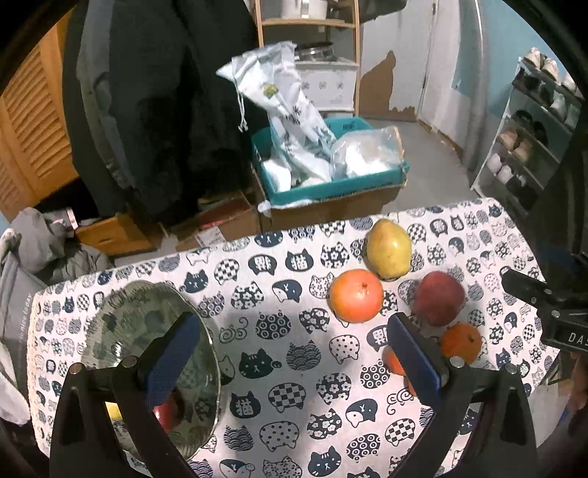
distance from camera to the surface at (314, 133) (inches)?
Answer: 18.0 inches
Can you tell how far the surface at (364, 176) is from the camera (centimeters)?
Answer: 45.3 centimeters
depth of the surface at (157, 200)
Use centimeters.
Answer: 44.8 centimeters
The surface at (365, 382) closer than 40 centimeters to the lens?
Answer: yes
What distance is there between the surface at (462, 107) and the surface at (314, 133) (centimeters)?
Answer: 149.6 centimeters
